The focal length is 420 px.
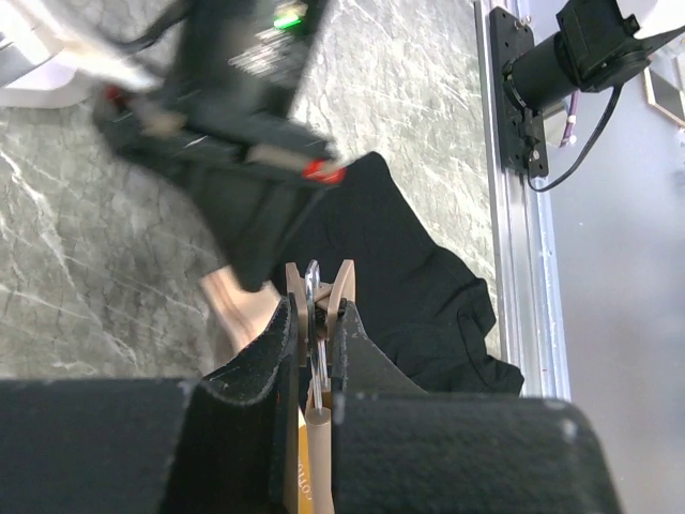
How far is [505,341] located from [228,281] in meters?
0.266

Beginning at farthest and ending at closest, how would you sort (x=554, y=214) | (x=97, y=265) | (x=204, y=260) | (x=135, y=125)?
(x=554, y=214), (x=204, y=260), (x=97, y=265), (x=135, y=125)

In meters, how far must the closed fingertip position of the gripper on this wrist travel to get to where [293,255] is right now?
0.141

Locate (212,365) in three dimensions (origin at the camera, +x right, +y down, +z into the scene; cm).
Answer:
(-7.6, 6.3, 24.7)

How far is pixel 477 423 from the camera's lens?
32mm

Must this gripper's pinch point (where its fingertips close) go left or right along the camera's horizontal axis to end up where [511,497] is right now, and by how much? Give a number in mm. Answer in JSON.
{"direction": "right", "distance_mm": 18}

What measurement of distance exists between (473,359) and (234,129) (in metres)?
0.272

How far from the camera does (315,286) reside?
0.484 ft

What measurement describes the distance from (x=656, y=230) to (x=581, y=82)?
32.5 cm

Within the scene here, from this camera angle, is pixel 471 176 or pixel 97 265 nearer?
pixel 97 265

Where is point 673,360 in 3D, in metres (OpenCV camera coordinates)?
(0.440, 0.133, 0.548)

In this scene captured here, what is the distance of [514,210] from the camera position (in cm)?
43.0

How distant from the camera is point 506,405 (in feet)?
0.109

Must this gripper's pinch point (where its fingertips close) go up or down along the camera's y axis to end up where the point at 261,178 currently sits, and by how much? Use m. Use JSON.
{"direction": "up", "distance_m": 0.056}

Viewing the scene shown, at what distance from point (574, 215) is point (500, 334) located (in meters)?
0.204

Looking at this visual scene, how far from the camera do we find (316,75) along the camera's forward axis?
1.087ft

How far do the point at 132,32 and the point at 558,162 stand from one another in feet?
1.494

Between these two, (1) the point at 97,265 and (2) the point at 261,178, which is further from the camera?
(1) the point at 97,265

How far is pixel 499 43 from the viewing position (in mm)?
462

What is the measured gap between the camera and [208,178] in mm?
185

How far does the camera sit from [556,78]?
41.7 cm

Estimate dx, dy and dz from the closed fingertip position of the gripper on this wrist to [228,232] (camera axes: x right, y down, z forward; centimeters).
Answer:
(-5.1, -3.1, 6.2)

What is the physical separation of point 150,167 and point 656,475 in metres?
0.602

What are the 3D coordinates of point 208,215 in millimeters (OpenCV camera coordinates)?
(-63, -21, 198)

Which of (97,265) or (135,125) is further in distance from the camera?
(97,265)

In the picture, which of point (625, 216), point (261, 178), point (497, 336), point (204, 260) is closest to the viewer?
point (261, 178)

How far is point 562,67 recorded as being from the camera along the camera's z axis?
40.9 cm
